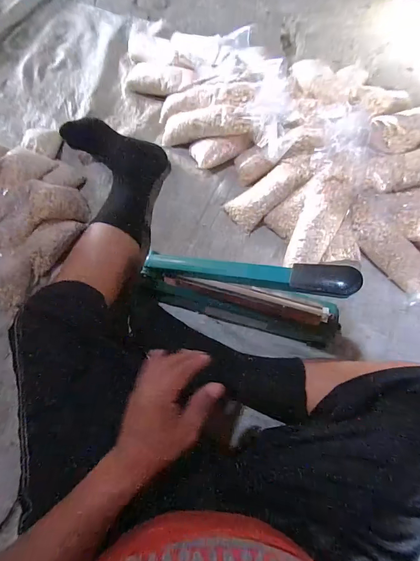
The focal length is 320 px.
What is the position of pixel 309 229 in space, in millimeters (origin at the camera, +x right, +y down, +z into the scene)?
(203, -103, 643)

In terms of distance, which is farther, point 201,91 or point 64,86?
point 64,86

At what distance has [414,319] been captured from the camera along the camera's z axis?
2.126 feet

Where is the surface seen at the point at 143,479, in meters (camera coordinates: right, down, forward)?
(-0.076, 0.228, 0.360)

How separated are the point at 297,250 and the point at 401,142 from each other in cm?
34.5

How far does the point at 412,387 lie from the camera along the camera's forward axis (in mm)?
497

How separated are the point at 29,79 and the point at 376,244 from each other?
39.41 inches

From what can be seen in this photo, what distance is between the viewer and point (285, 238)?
69.7cm

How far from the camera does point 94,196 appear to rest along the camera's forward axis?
74.3 cm

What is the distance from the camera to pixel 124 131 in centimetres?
80.7

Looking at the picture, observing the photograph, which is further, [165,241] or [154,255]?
[165,241]

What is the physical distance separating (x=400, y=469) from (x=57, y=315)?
57.2 cm

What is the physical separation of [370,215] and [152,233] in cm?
47.0

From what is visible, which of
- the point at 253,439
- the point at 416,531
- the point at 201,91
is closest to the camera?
the point at 416,531

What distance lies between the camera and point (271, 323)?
2.053 feet

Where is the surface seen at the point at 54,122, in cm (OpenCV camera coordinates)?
(-40.4, -40.9, 81.6)

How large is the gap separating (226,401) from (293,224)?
15.46 inches

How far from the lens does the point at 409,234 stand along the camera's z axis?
2.113 ft

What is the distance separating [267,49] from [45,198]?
756mm

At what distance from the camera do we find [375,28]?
0.916 m

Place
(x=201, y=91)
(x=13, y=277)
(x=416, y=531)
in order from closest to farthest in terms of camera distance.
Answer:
1. (x=416, y=531)
2. (x=13, y=277)
3. (x=201, y=91)

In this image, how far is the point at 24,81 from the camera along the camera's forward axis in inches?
34.42
